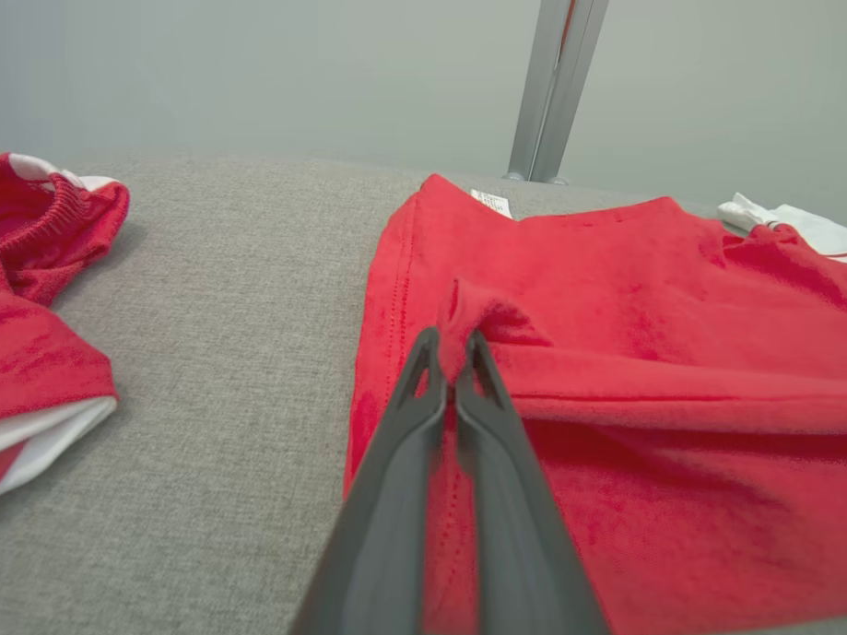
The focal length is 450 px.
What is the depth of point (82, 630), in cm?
11.1
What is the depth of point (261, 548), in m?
0.13
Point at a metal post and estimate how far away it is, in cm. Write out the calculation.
Location: (555, 91)
Endpoints: (524, 82), (582, 94)
Apparent size = √((582 - 524)² + (94 - 82)²) = 59 px
Real size ≈ 7.6 cm
Depth = focal length · real size / apparent size = 450 · 7.6 / 59 = 58.0 cm
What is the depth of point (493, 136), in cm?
62.0
